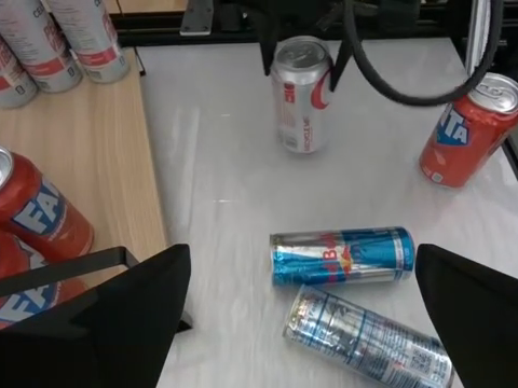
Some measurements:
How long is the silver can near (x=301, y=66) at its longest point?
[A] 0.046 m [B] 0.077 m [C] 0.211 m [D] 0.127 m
D

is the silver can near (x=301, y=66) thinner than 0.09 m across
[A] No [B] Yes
B

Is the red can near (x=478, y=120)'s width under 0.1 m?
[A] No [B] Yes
B

